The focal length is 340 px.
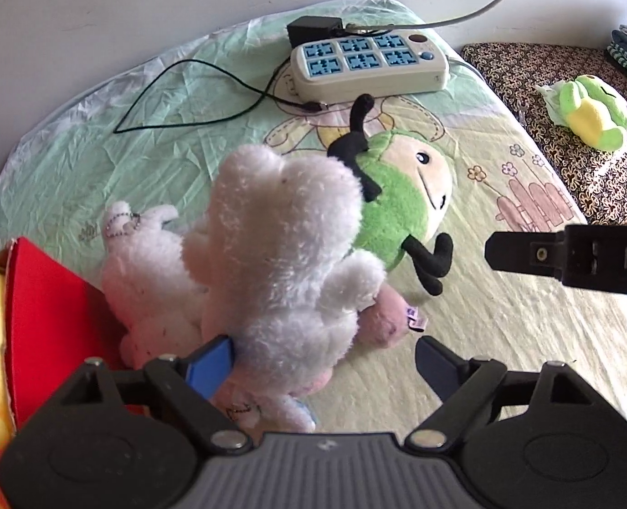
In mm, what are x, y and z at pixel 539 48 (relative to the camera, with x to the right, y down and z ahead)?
(547, -514, 577)

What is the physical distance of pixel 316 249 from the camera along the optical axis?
134 millimetres

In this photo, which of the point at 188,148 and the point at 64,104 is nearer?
the point at 188,148

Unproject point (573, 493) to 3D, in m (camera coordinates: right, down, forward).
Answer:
(0.044, 0.041, 0.033)

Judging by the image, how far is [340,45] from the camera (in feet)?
1.129

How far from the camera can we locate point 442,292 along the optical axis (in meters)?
0.240

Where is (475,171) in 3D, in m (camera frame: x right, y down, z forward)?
(0.151, -0.078, 0.283)

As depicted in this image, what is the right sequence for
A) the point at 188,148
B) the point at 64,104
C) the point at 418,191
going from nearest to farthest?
1. the point at 418,191
2. the point at 188,148
3. the point at 64,104

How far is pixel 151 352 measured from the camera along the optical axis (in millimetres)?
196

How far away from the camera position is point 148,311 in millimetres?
200

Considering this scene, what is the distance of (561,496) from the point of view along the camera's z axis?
0.111 feet

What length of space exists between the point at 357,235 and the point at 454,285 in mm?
115

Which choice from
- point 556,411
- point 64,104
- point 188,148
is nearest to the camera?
point 556,411

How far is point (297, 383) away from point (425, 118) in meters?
0.291

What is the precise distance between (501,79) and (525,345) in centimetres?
55.8

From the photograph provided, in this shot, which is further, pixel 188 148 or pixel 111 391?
pixel 188 148

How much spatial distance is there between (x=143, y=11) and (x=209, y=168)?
13.63 inches

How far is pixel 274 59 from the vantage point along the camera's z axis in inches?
15.73

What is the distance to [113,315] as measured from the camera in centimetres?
24.1

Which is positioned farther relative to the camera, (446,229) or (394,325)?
(446,229)

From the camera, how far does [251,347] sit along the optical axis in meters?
0.146

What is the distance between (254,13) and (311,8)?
96 millimetres

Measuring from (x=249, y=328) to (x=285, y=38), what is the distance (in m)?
0.441
